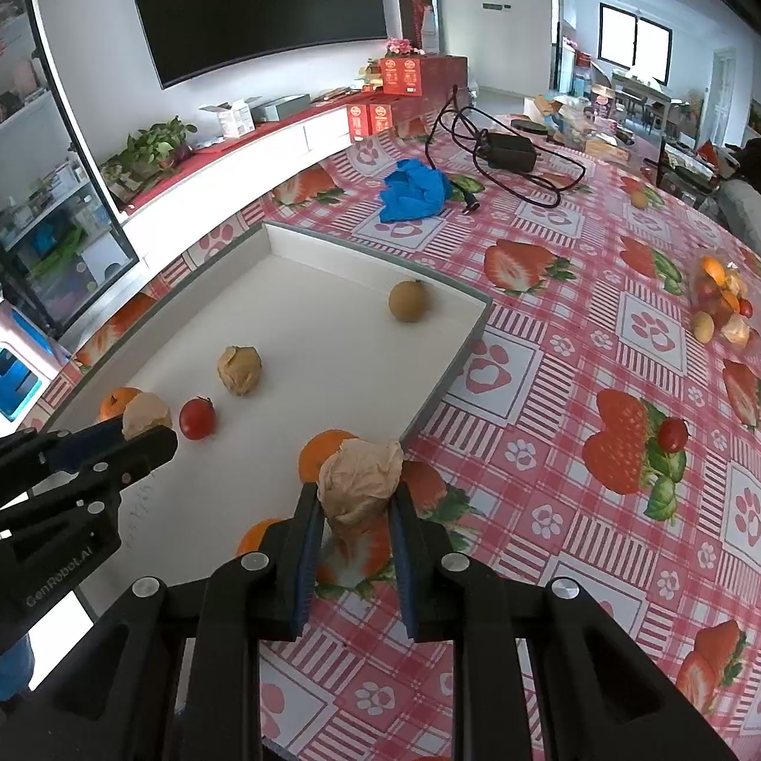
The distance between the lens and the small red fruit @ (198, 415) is 19.7 cm.
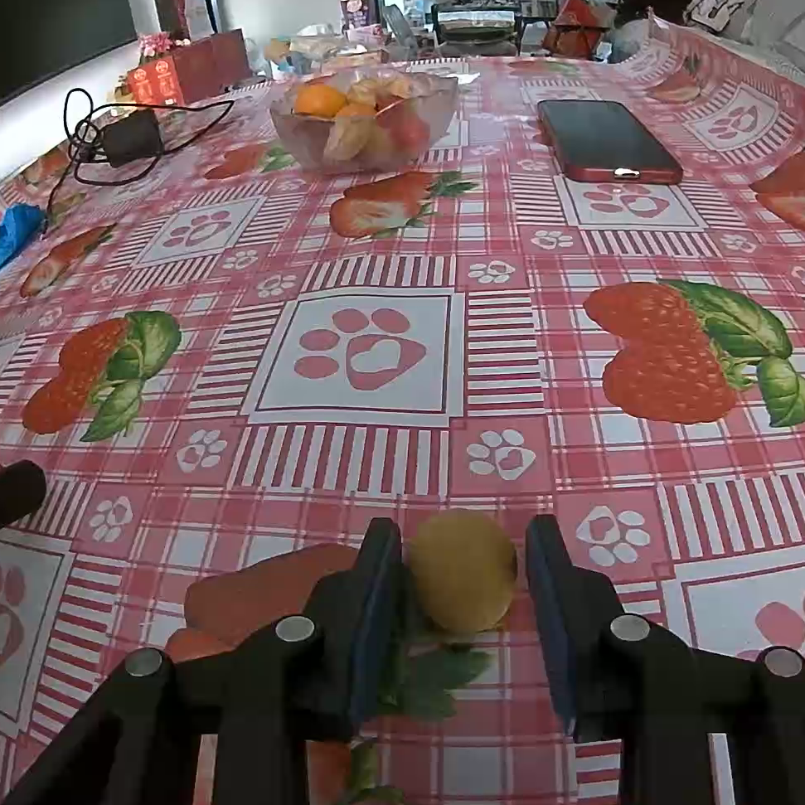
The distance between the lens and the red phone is 30.6 cm.
